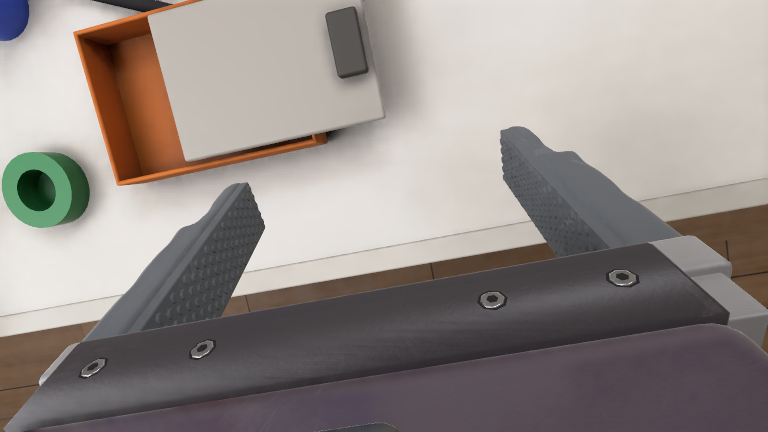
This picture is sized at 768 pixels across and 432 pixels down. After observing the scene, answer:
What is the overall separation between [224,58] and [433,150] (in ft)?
0.465

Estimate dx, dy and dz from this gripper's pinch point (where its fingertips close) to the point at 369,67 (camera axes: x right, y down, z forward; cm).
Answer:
(-0.5, -7.1, 5.7)

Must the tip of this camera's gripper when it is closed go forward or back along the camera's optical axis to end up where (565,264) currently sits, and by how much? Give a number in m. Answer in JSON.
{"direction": "back", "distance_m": 0.113}

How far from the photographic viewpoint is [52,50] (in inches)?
11.61

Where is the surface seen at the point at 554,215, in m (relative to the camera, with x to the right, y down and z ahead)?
(0.050, 0.000, 0.123)

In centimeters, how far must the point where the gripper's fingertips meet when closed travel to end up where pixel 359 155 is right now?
10.4

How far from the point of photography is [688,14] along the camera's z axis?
252mm

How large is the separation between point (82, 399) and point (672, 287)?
0.095 m

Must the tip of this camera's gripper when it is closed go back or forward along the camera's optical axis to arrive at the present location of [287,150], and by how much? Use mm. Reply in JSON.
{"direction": "forward", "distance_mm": 86}

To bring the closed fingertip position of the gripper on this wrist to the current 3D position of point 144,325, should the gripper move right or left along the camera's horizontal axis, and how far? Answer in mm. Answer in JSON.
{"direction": "left", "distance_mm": 56}

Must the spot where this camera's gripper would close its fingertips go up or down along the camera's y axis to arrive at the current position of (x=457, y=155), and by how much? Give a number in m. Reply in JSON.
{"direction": "up", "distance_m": 0.025}

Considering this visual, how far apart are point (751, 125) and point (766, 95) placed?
0.062 ft

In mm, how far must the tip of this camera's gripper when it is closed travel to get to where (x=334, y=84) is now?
90

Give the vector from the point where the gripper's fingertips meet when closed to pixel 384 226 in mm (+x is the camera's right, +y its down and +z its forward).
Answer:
(4, 23, 105)

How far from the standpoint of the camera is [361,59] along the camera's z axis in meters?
0.234

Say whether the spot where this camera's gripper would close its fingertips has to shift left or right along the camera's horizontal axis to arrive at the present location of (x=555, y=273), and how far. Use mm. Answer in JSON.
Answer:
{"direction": "right", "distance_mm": 33}

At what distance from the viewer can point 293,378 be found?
0.204 ft

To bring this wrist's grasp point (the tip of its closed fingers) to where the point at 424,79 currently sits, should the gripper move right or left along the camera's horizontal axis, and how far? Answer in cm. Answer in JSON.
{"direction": "right", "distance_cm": 3.0}

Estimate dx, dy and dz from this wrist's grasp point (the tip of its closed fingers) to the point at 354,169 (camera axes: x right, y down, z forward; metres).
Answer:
(-0.017, -0.017, 0.101)

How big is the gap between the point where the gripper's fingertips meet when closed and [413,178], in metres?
0.101
